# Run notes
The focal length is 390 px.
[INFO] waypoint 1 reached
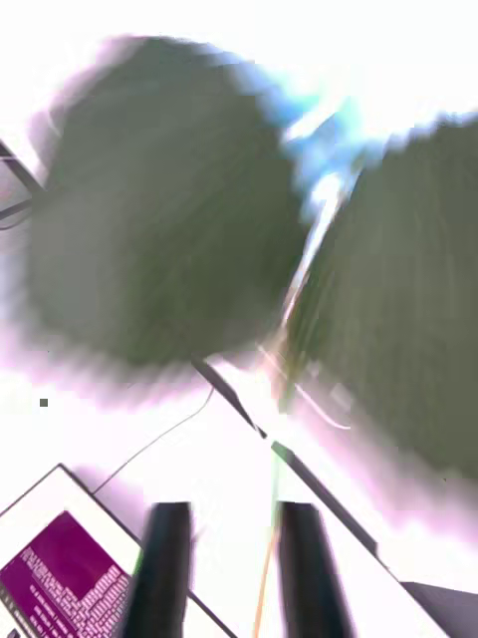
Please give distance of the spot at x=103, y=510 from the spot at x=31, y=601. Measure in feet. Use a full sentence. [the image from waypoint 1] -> Between the spot at x=103, y=510 and the spot at x=31, y=601, the distance is 0.9 feet.
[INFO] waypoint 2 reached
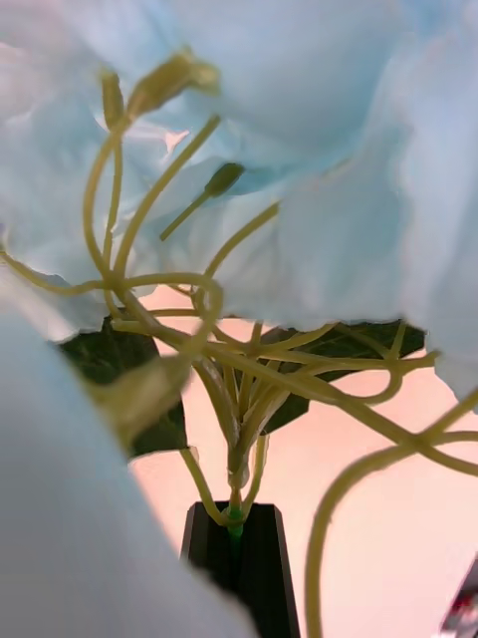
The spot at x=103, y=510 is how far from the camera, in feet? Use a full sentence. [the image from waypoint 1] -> Seen from the camera, the spot at x=103, y=510 lies at a depth of 4.2 feet.
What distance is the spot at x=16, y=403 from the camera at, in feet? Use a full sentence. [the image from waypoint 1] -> From the lens, the spot at x=16, y=403 is about 4.8 feet away.
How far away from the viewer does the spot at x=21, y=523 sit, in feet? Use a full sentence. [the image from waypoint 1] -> Along the camera's viewing axis, the spot at x=21, y=523 is 4.0 feet out.
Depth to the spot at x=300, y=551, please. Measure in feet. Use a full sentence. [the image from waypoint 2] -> The z-distance from the camera to the spot at x=300, y=551 is 1.0 feet.
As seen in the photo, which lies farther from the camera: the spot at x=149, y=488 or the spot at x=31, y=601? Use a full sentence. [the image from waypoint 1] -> Of the spot at x=149, y=488 and the spot at x=31, y=601, the one with the larger depth is the spot at x=149, y=488.
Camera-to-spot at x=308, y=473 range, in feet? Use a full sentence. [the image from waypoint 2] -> The spot at x=308, y=473 is at a depth of 1.0 feet.
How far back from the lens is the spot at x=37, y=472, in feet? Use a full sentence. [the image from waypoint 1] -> The camera sees the spot at x=37, y=472 at a depth of 4.5 feet.
